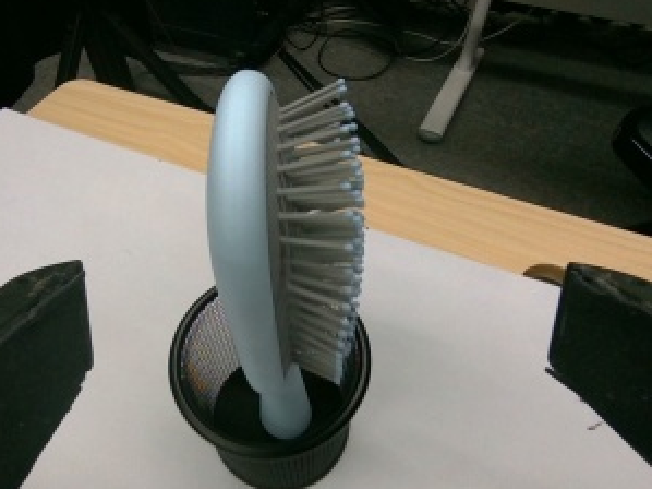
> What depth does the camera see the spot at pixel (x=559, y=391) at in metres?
0.307 m.
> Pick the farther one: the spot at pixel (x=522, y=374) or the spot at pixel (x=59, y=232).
The spot at pixel (x=59, y=232).
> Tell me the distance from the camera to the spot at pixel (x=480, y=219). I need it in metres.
0.419 m.
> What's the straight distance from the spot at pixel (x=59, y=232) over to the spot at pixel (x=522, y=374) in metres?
0.358 m.
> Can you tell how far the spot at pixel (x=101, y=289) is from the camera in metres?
0.337 m.
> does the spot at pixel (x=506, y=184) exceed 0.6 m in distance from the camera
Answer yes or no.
Yes.
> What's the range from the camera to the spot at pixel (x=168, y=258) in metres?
0.358 m.
